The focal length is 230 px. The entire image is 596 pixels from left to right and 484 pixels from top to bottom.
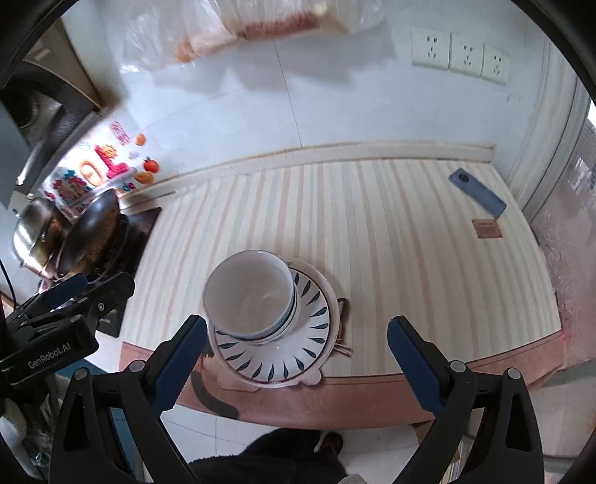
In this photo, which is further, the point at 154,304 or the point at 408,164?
the point at 408,164

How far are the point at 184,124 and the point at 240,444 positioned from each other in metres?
1.36

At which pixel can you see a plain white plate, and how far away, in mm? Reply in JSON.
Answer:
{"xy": [335, 317], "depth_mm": 311}

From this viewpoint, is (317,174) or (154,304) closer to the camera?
(154,304)

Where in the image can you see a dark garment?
[268,458]

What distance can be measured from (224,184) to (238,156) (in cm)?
8.7

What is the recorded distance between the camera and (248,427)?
89.4 centimetres

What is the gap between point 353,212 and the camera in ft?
1.48

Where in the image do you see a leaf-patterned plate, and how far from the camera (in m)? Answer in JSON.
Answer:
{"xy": [313, 331], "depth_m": 0.320}

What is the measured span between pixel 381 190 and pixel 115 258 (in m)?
0.69

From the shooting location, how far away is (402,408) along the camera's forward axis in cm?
25.1

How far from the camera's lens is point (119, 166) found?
542 mm

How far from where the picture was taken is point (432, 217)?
1.335ft

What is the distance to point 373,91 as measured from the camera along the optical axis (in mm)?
379

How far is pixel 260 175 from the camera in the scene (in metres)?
0.57

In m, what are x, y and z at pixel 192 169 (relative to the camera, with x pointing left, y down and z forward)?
(0.301, -0.243, 0.589)

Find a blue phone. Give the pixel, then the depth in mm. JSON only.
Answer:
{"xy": [477, 194], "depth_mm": 402}

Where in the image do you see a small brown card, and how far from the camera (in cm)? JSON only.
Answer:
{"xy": [487, 228], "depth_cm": 36.1}

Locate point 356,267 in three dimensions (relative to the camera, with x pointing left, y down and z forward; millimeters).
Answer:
(-104, 25, 388)

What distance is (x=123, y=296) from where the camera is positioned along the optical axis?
12.5cm

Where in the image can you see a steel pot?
(34,231)

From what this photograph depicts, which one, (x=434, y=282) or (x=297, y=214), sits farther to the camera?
(x=297, y=214)

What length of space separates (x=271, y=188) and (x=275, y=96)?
22.1cm
